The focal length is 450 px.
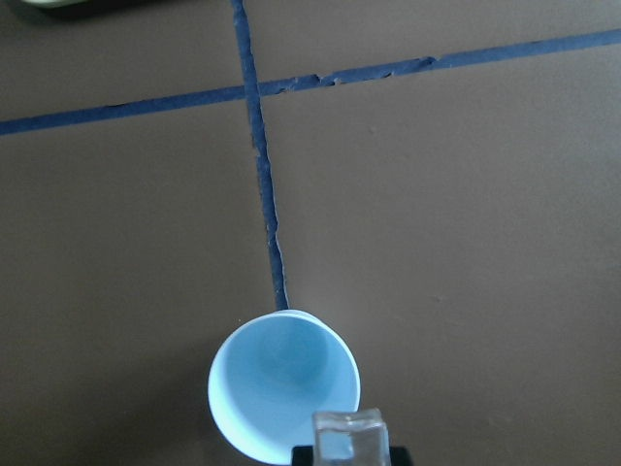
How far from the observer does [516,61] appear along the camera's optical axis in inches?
12.37

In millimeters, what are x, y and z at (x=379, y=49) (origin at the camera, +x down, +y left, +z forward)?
(-128, -48, 315)

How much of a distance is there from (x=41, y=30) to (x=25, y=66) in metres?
0.028

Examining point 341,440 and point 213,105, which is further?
point 213,105

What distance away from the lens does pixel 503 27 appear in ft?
1.034

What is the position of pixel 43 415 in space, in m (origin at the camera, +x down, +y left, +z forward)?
(0.128, 0.187, 0.311)

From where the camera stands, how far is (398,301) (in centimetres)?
31.1

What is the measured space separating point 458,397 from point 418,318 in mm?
60

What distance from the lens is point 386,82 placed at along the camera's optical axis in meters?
0.315

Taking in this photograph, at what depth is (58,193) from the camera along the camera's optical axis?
31.5cm

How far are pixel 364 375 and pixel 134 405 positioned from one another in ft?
0.527

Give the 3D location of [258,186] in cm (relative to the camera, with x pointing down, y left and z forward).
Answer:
(-3.1, 3.7, 31.4)

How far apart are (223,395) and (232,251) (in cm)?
10.3

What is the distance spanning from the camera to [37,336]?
1.026 ft

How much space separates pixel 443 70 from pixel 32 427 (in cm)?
38.1

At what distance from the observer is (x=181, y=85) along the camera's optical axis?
12.45 inches

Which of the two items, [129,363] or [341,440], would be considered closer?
[341,440]

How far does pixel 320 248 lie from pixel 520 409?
0.176m

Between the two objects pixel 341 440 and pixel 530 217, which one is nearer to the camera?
pixel 341 440

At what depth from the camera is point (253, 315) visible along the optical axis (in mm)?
312

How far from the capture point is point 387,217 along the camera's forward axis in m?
0.312
